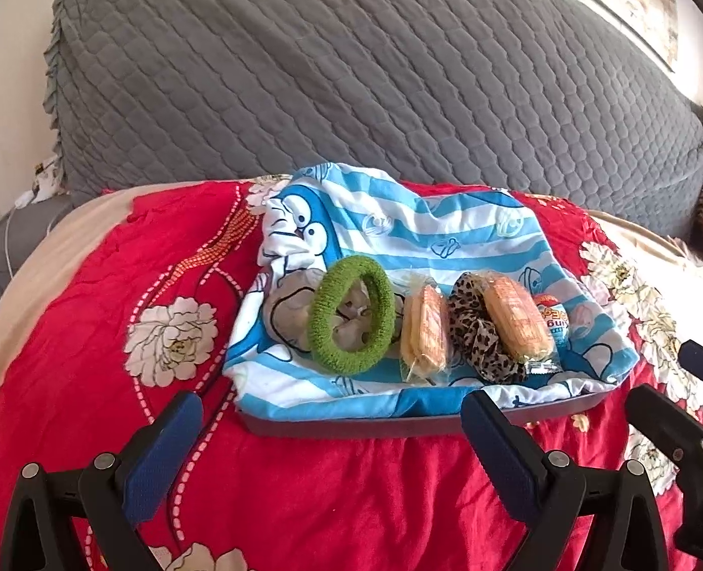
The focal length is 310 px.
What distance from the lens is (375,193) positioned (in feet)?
1.043

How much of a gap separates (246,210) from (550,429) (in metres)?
0.417

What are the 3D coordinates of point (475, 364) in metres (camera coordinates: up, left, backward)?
(-0.059, -0.095, -0.220)

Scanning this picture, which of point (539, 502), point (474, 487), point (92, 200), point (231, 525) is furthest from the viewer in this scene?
point (92, 200)

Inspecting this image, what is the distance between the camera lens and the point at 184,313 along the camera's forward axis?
0.829 feet

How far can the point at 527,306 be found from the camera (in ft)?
0.737

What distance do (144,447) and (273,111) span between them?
0.542m

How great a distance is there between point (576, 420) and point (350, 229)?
0.946ft

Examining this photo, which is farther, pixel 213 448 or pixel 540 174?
pixel 540 174

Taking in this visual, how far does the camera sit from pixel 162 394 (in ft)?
0.639

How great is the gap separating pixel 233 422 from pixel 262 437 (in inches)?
0.95

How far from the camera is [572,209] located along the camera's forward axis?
1.536 ft

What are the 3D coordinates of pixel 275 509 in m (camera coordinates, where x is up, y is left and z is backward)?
(-0.141, 0.046, -0.157)

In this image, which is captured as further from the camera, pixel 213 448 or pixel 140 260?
pixel 140 260

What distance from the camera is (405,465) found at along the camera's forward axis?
18.5 cm

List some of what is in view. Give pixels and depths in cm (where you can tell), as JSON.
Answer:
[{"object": "red floral bedspread", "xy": [289, 513], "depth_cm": 15.6}, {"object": "wrapped snack cake", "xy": [424, 333], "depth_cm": 21.2}, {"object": "grey tray", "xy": [365, 428], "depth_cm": 18.1}, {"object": "grey quilted headboard cover", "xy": [365, 83], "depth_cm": 46.1}, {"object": "blue egg toy", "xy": [553, 320], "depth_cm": 22.4}, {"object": "green hair ring", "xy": [352, 321]}]

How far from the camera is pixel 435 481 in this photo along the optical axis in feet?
0.571

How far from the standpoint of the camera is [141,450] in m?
0.063
